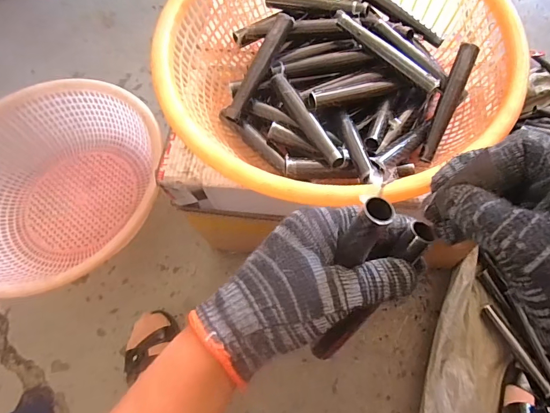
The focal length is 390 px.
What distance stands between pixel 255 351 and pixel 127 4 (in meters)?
1.089

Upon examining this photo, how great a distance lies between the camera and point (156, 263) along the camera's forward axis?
2.572 feet

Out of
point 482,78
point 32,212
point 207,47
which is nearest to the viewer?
point 482,78

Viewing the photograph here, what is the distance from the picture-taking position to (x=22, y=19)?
1.057m

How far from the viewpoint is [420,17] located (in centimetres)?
51.3

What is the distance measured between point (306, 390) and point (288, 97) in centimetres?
48.0

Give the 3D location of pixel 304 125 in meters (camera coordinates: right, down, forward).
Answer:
(0.035, -0.094, 0.440)

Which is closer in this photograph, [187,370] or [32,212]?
[187,370]

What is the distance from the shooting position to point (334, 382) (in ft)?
2.196

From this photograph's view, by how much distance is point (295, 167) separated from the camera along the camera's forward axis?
0.422 m

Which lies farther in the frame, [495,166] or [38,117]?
[38,117]

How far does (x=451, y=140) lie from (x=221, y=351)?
375 millimetres

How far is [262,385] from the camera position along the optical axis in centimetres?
69.0

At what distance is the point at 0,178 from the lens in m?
0.847

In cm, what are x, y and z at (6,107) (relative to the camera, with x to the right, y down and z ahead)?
(-51.9, -20.0, 82.3)

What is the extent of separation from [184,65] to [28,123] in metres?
0.548

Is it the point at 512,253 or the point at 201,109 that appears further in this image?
the point at 201,109

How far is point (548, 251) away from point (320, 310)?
0.117 metres

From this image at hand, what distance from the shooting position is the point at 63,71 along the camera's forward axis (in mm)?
992

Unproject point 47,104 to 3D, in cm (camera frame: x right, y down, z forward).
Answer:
(-45.8, -21.4, 84.8)

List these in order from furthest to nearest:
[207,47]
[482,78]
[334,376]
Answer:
[334,376] > [207,47] > [482,78]

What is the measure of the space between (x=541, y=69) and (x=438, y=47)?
19.47 inches

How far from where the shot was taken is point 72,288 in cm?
78.4
